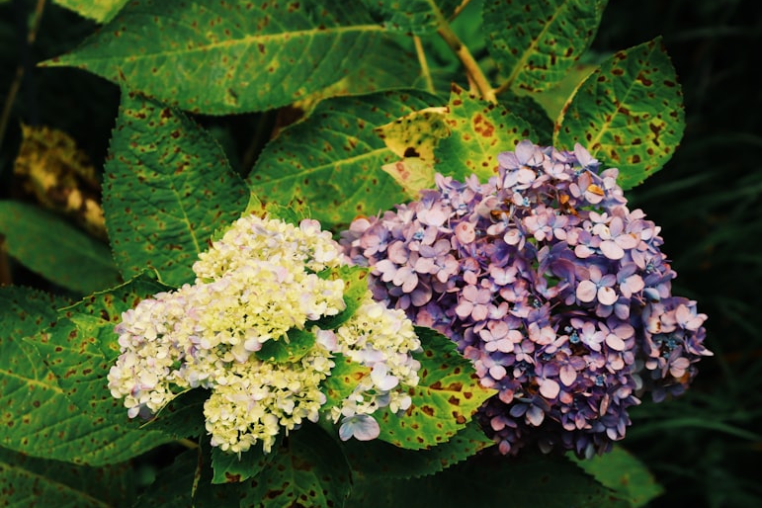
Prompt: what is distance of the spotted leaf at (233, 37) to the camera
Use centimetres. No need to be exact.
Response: about 73 cm

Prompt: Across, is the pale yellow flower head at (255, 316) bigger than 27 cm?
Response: nope

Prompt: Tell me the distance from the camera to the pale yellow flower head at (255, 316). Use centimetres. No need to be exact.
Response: about 57 cm

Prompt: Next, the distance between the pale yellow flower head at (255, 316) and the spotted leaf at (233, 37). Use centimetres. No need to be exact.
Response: about 21 cm

